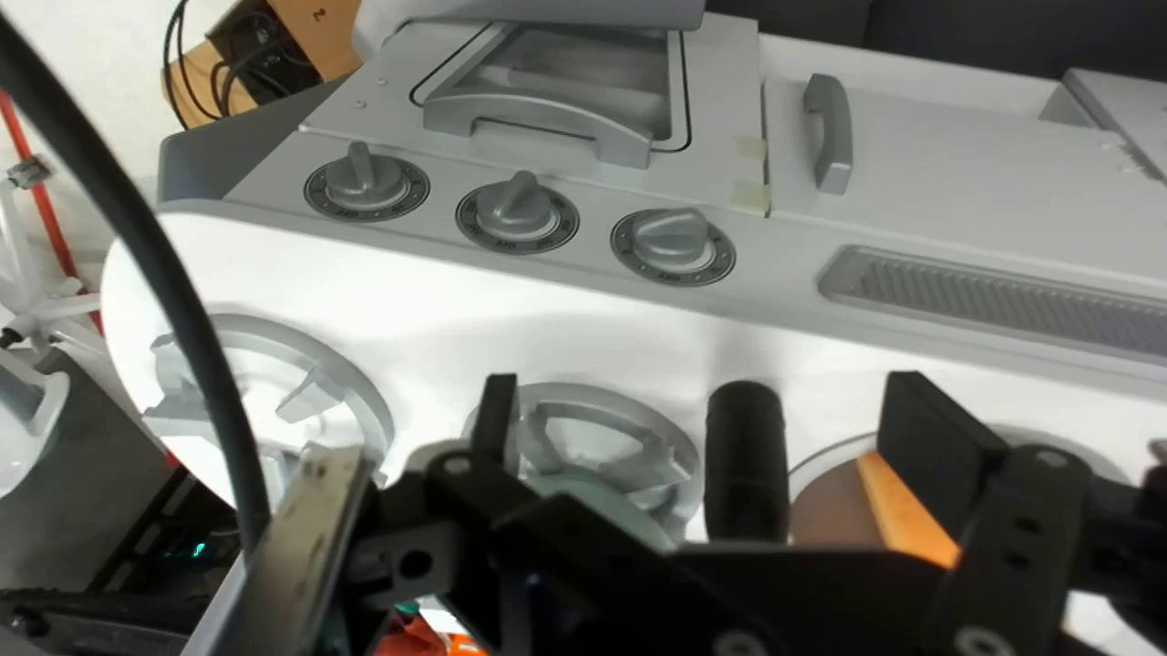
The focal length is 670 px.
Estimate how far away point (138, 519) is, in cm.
202.7
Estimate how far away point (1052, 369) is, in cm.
27.4
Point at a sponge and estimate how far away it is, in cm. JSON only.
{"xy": [903, 511], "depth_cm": 29.6}
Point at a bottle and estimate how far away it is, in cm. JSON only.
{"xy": [746, 465], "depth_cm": 27.2}
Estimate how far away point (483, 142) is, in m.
0.365
